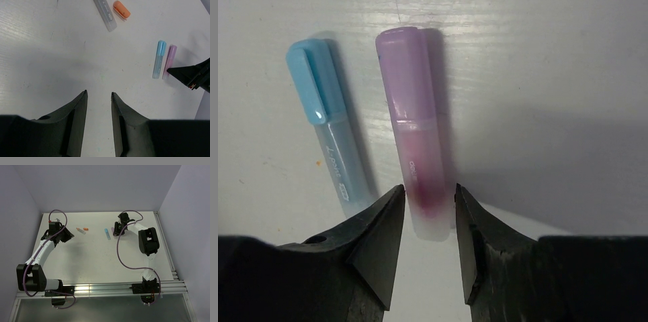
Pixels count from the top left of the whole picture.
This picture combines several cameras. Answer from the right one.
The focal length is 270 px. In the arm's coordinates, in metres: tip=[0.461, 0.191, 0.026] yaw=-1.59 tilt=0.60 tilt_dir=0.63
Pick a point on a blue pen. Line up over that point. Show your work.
Blue pen: pixel (332, 134)
Spot straight below the gripper: (428, 192)
Gap right in the picture ≈ -0.059 m
Gap up in the picture ≈ 0.029 m
Picture right, in the arm's axes = (cos(yaw), sin(yaw)) = (cos(-1.59), sin(-1.59)) = (-0.019, -1.000)
Picture up, in the arm's axes = (-sin(yaw), cos(yaw)) = (1.000, -0.019)
Move = gap right × picture right + gap up × picture up = -0.059 × (-0.019, -1.000) + 0.029 × (1.000, -0.019) = (0.030, 0.058) m
Target = tip + move = (0.461, 0.191) + (0.030, 0.058) = (0.491, 0.249) m
Distance to move = √(0.030² + 0.058²) = 0.065 m
Lined up before moving (within 0.02 m)? 0.065 ≥ 0.02, so no
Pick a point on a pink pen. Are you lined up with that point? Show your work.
Pink pen: pixel (413, 134)
Spot straight below the gripper: (428, 192)
Gap right in the picture ≈ -0.005 m
Gap up in the picture ≈ 0.035 m
Picture right, in the arm's axes = (cos(yaw), sin(yaw)) = (cos(-1.59), sin(-1.59)) = (-0.019, -1.000)
Picture up, in the arm's axes = (-sin(yaw), cos(yaw)) = (1.000, -0.019)
Move = gap right × picture right + gap up × picture up = -0.005 × (-0.019, -1.000) + 0.035 × (1.000, -0.019) = (0.035, 0.004) m
Target = tip + move = (0.461, 0.191) + (0.035, 0.004) = (0.496, 0.195) m
Distance to move = √(0.035² + 0.004²) = 0.035 m
Lined up (within 0.02 m)? 0.035 ≥ 0.02, so no
